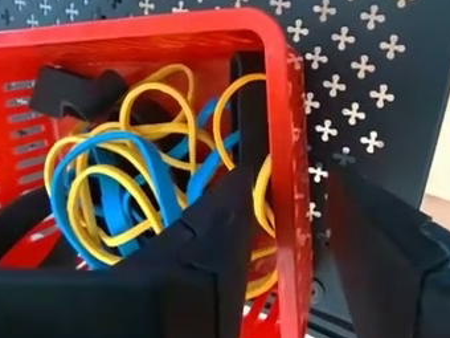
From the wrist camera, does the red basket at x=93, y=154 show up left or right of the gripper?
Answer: left
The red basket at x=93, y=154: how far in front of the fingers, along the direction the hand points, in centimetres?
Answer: roughly 3.2 cm
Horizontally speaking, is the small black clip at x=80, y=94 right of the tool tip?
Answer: no
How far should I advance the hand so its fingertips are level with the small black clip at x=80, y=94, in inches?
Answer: roughly 2.1 in
